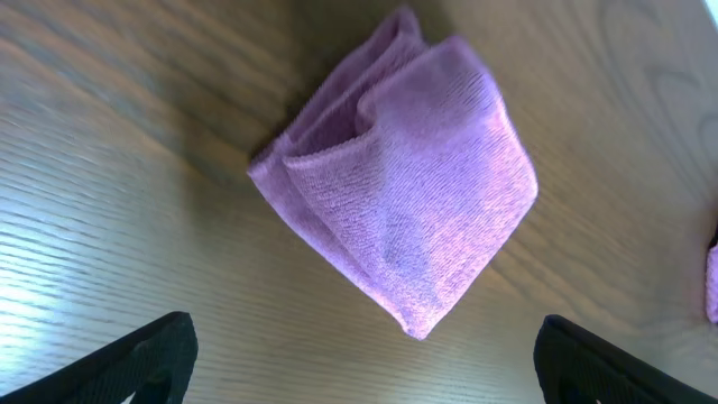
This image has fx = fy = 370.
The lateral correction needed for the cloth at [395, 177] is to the right.
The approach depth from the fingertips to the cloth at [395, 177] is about 10 cm.
